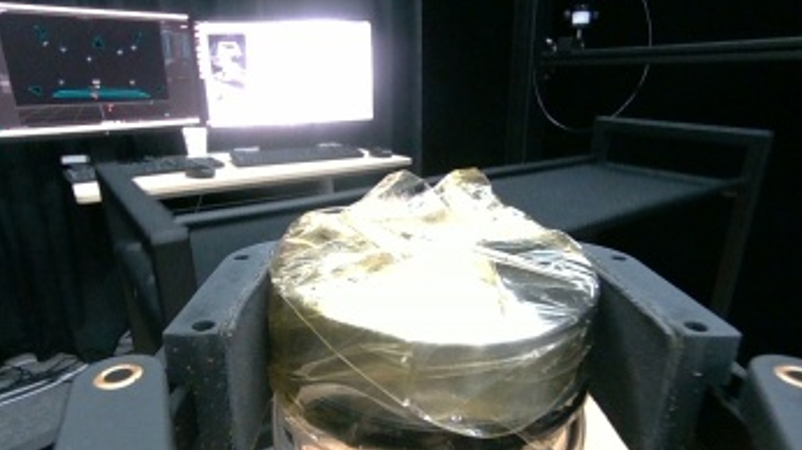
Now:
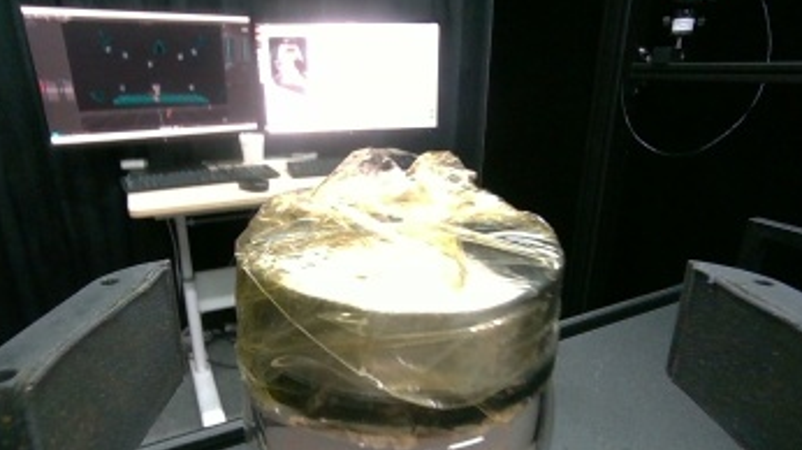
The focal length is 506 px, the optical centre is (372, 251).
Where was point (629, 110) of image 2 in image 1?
[541, 93]
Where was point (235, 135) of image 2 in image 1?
[178, 129]
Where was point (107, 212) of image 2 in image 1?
[47, 209]
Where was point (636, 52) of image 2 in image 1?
[544, 42]
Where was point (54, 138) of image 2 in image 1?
out of view
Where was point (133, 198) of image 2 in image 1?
[78, 187]
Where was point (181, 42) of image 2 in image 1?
[121, 38]
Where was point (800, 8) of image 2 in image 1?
[669, 2]
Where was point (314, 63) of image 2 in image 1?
[253, 60]
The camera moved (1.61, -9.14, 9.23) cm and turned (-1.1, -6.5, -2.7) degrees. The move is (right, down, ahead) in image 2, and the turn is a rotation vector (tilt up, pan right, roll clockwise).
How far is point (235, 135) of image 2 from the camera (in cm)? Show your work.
Match in image 1: (178, 129)
Lens distortion: small
With the camera's turn undone = (178, 129) rotated by (1.1, 6.5, 2.7) degrees = (246, 116)
Parallax in y = 116 - 135 = -19 px
Pixels from centre = 116 - 251 = -135 px
Depth = (focal length * move down - pixels from centre * move ahead) / parallax = (506 * (-9.14) - (-135) * 9.23) / (-19) = (-4624.84 - (-1246.05)) / (-19) = -3378.79 / (-19) = 177.8 cm
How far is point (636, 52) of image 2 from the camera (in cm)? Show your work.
Match in image 1: (544, 42)
Lens distortion: small
With the camera's turn undone = (544, 42) rotated by (1.1, 6.5, 2.7) degrees = (623, 30)
Parallax in y = 30 - 52 = -22 px
Pixels from centre = 30 - 251 = -221 px
Depth = (focal length * move down - pixels from centre * move ahead) / parallax = (506 * (-9.14) - (-221) * 9.23) / (-22) = (-4624.84 - (-2039.83)) / (-22) = -2585.01 / (-22) = 117.5 cm
